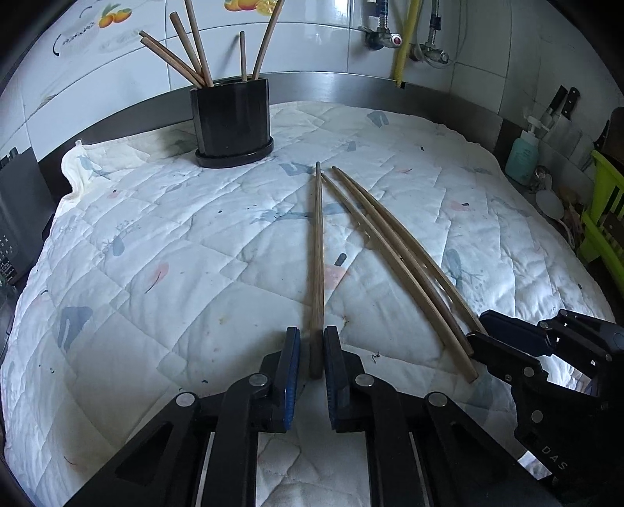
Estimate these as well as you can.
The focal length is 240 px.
- Distance of the black holder at pixel (x=231, y=117) relative to the spot at (x=475, y=98)?
A. 575 mm B. 264 mm
- A. 575 mm
- farther from camera: the spot at (x=200, y=425) or the black holder at pixel (x=231, y=117)?
A. the black holder at pixel (x=231, y=117) B. the spot at (x=200, y=425)
- A. the black holder at pixel (x=231, y=117)
- Say the depth of the spot at (x=471, y=276).
A. 1071 mm B. 299 mm C. 566 mm D. 158 mm
- D. 158 mm
